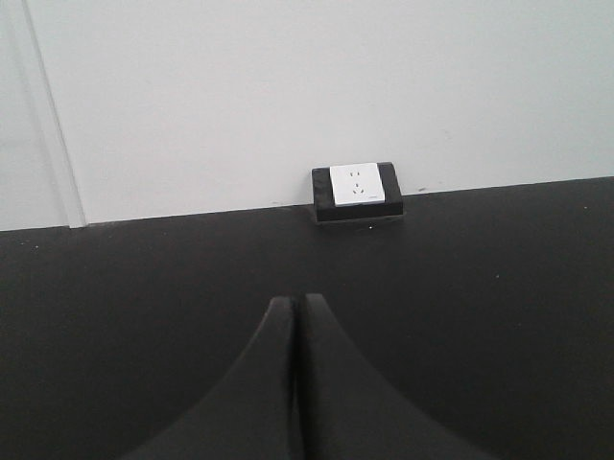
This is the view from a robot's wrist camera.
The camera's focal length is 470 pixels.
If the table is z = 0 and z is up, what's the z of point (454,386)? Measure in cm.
It's 0.0cm up.
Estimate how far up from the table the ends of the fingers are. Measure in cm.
The tips are 24.2cm up.
